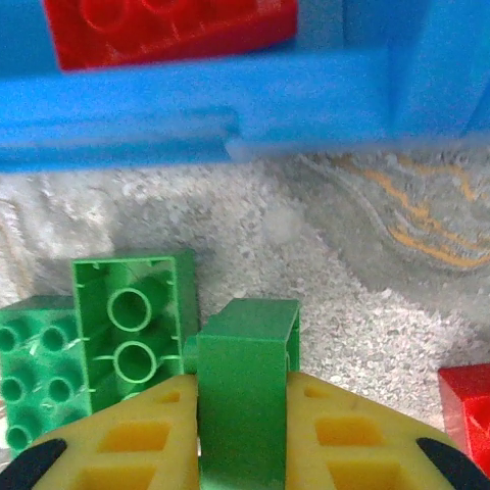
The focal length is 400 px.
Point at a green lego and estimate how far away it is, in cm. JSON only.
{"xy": [37, 342], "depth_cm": 12.4}
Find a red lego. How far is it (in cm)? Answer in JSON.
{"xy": [96, 33], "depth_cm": 10.6}
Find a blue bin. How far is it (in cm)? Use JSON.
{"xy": [373, 71], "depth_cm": 6.5}
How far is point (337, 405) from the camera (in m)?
0.07
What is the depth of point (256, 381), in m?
0.08
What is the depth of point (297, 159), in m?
0.12
